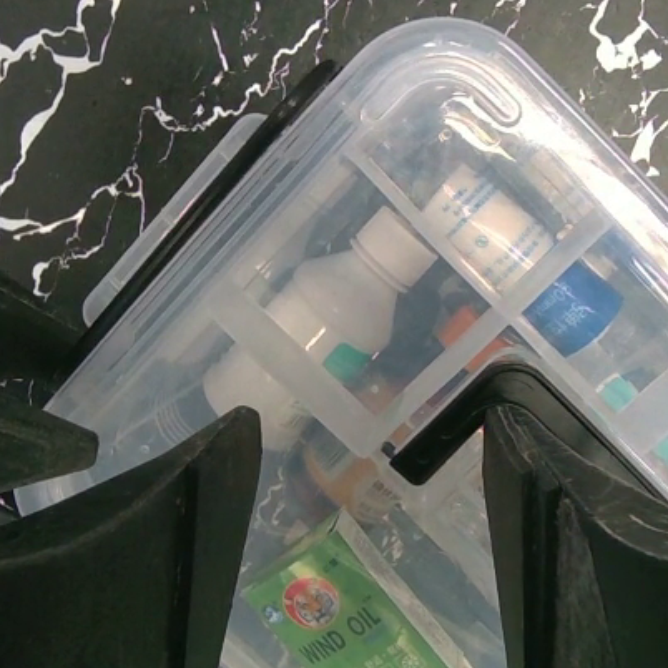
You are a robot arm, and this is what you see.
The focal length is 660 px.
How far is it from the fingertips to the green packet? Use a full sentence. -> The straight-line distance between the gripper tips and the green packet is 5.5 centimeters.
